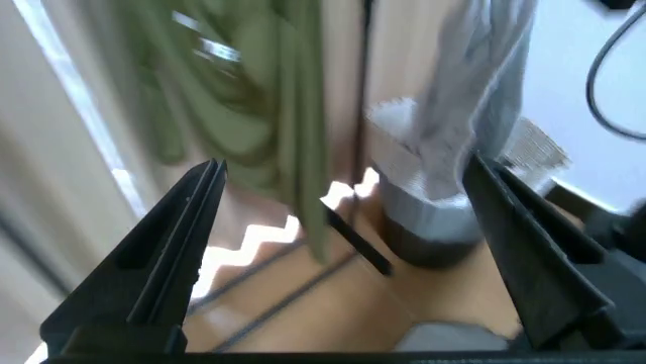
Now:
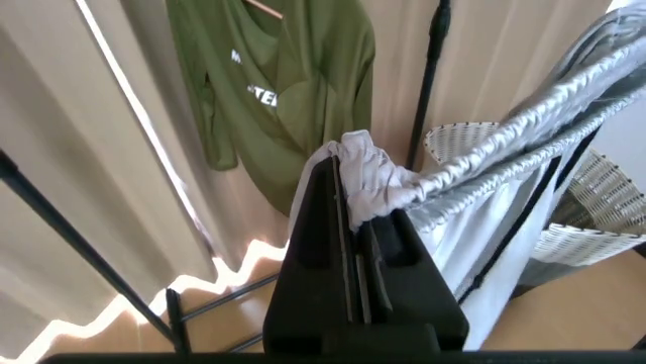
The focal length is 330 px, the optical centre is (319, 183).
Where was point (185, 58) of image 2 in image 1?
[122, 30]
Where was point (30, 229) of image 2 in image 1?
out of view
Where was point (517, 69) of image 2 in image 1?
[436, 52]
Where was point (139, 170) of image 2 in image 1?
[76, 163]
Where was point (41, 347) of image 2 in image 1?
out of view
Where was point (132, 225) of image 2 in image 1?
[70, 233]
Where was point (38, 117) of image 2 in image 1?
out of view
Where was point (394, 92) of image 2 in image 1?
[334, 73]
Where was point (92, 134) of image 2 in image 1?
[14, 120]
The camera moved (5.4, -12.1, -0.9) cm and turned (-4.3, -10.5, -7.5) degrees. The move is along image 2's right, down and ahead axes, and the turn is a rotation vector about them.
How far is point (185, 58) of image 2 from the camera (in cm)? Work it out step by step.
Match in image 1: (122, 30)
Lens distortion: small
Without the rotation = (122, 30) rotated by (4.3, 10.5, 7.5) degrees = (212, -7)
Shift in y = -7 - 58 = -65 px
Pixels from centre = -7 - 183 = -190 px
Depth = (focal length * move down - pixels from centre * move ahead) / shift = (330 * (-12.1) - (-190) * (-0.9)) / (-65) = (-3993 - 171) / (-65) = -4164 / (-65) = 64.1 cm
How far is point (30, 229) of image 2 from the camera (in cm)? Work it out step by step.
Match in image 1: out of view, so can't triangulate
Depth by eye ≈ 72.1 cm
